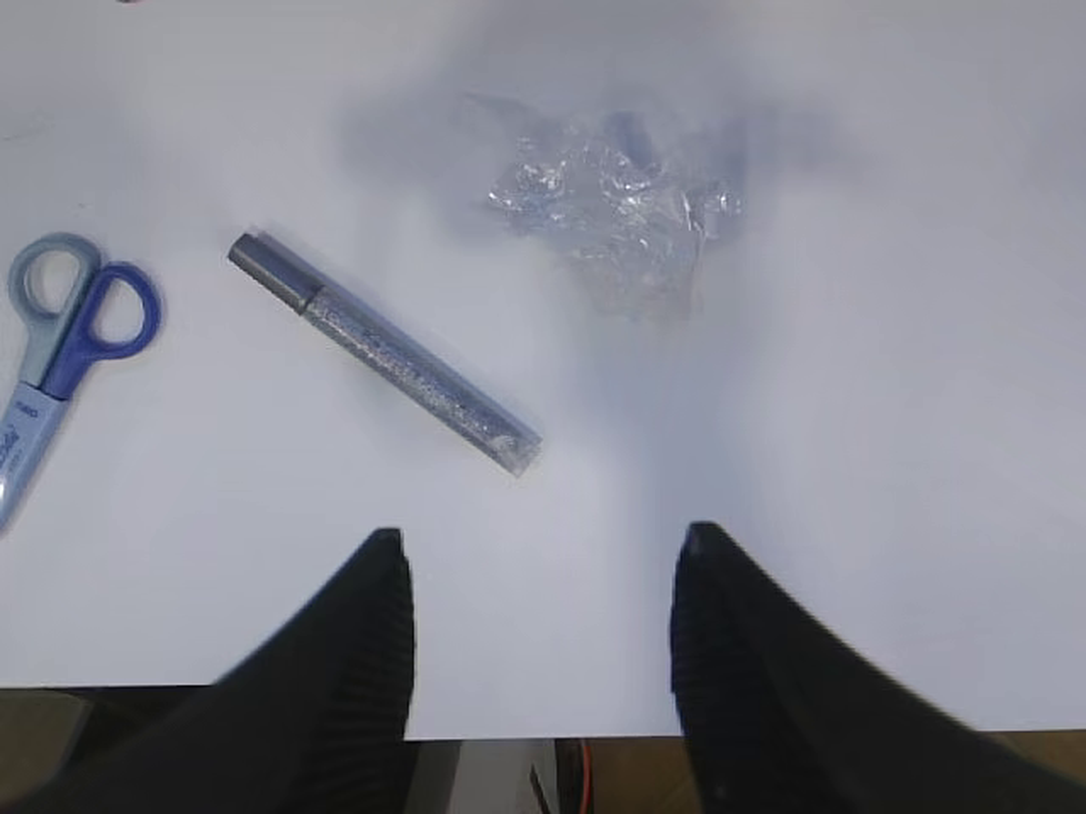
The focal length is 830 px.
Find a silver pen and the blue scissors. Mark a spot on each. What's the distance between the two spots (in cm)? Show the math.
Silver pen: pixel (336, 314), depth: about 29.6 cm
Blue scissors: pixel (65, 346), depth: about 30.5 cm
Offset in the image plane: about 10.1 cm
Depth offset = 30.5 - 29.6 = 0.9 cm
Total distance = sqrt(offset in the image plane^2 + depth offset^2) = sqrt(10.1^2 + 0.9^2) = 10.1 cm
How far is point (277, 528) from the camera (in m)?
0.320
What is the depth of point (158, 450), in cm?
31.6
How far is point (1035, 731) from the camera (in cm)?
33.9
